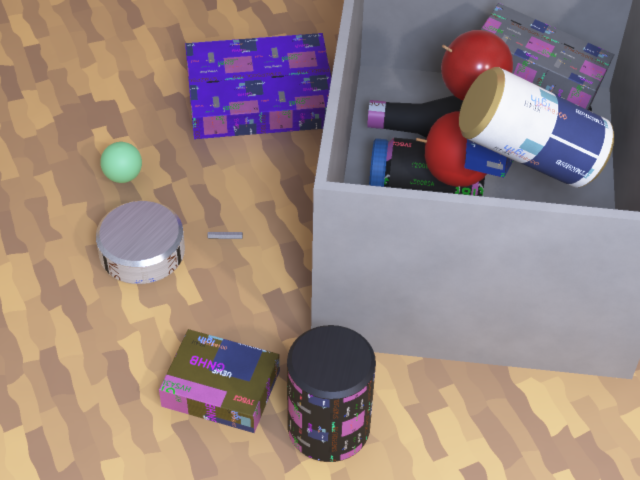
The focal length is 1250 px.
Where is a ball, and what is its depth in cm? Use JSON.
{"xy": [121, 162], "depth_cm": 127.9}
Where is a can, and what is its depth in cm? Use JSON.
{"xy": [536, 127], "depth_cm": 105.1}
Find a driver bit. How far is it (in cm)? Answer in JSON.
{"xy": [225, 235], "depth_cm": 125.9}
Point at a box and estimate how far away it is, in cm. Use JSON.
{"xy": [258, 85], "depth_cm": 135.9}
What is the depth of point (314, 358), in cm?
103.9
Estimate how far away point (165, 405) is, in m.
1.13
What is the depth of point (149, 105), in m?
1.39
